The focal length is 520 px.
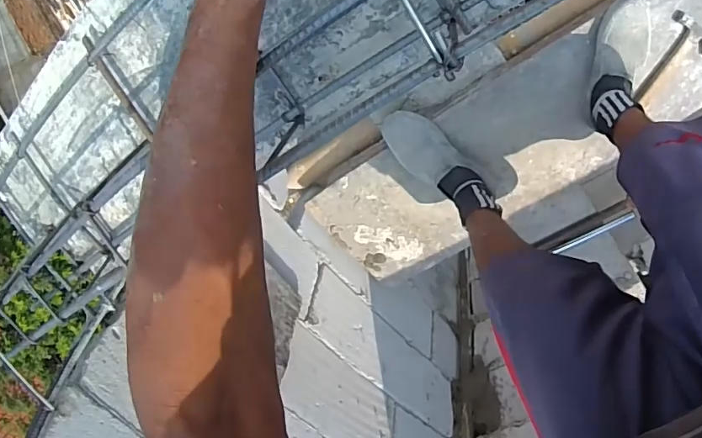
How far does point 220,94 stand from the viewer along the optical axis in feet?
0.821

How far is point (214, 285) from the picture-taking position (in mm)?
237

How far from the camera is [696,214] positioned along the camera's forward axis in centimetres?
46.8

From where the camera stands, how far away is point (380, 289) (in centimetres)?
129.8

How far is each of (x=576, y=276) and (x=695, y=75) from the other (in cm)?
52.2

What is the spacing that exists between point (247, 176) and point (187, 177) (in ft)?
0.129

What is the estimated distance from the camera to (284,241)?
1.104 metres

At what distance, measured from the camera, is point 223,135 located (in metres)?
0.254

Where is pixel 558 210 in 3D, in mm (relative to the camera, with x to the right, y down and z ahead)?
(468, -12, 1116)

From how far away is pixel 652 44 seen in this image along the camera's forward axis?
0.791 meters

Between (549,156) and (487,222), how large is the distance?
0.237 meters

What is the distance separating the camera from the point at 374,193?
1.124 m

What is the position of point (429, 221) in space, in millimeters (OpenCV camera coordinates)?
(171, 5, 1127)

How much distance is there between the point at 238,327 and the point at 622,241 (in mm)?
1140

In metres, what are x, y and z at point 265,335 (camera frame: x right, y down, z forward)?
(-0.049, 0.063, 0.275)

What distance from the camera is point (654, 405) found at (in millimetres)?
453
